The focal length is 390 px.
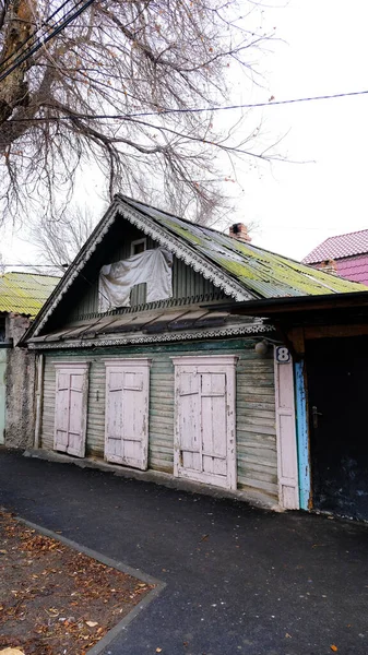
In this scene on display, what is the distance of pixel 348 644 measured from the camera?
3020 millimetres

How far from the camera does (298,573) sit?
13.4 ft

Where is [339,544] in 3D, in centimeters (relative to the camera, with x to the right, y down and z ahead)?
(188, 263, 470)

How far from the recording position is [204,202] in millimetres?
9477

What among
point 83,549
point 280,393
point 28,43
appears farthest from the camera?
point 28,43

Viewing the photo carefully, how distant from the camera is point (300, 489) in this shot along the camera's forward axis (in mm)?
5773

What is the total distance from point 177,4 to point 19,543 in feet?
28.7

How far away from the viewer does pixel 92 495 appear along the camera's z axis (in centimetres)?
696

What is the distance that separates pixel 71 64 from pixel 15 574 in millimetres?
8339

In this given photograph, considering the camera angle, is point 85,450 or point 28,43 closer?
point 28,43

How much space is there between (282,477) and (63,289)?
6.79m

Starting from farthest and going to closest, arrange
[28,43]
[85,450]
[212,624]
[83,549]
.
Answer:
[85,450] > [28,43] > [83,549] > [212,624]

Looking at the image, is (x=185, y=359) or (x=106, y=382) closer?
(x=185, y=359)

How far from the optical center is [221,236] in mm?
9898

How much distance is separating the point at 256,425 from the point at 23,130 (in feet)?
25.3

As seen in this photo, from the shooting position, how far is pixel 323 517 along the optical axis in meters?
5.46

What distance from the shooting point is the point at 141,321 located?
8391 mm

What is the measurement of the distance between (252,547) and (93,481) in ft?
13.4

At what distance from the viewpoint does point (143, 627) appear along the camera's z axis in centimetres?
323

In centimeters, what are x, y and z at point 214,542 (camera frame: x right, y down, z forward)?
(39, 271, 490)

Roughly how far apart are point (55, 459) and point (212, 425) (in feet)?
16.9

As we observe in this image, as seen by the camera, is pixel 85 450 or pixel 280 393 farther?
pixel 85 450

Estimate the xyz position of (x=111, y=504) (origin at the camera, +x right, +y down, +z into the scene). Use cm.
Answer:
(-119, 293, 640)
